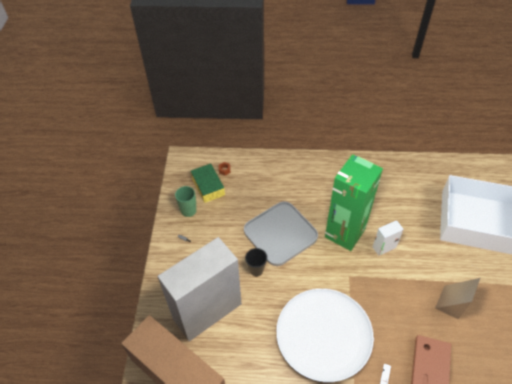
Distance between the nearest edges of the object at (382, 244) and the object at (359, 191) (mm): 37
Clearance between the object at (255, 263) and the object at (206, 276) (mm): 53
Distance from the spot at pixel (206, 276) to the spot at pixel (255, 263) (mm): 254
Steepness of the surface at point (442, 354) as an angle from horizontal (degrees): 0
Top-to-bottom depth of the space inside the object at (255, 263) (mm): 60
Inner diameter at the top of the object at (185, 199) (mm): 46
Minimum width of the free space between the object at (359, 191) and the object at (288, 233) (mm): 17
